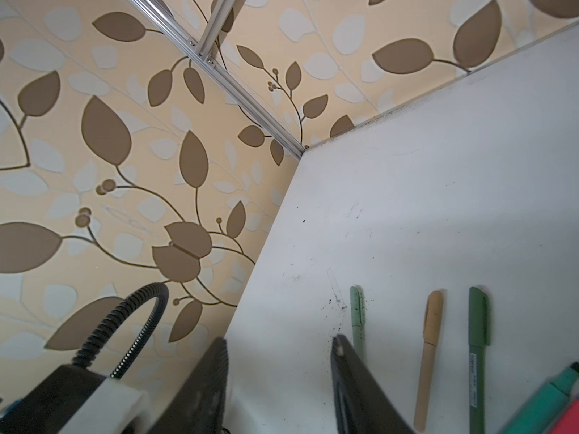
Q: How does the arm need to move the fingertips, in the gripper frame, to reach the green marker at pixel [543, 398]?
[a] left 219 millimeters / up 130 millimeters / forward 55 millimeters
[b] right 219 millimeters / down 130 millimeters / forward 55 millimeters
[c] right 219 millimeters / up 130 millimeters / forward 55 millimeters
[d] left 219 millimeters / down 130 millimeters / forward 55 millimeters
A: [b]
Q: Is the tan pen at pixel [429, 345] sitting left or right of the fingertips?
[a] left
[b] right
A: [b]
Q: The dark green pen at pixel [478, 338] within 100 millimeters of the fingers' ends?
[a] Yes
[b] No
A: [b]
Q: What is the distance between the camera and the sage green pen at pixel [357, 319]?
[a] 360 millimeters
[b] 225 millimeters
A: [a]
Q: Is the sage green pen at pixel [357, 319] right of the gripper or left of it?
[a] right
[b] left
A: [a]
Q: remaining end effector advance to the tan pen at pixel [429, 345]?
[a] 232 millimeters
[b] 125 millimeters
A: [b]
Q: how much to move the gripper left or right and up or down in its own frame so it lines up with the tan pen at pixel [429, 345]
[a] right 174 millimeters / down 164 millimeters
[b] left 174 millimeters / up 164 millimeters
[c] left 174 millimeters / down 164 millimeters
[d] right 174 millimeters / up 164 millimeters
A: [a]
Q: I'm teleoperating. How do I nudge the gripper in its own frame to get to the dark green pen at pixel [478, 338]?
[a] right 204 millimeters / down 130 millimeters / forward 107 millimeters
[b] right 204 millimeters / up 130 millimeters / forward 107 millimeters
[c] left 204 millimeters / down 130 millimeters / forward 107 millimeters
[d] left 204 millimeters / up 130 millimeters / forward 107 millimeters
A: [a]
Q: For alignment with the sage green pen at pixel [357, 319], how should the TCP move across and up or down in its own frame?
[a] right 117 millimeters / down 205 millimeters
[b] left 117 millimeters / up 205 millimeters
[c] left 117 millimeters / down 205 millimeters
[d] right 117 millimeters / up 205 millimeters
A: [a]
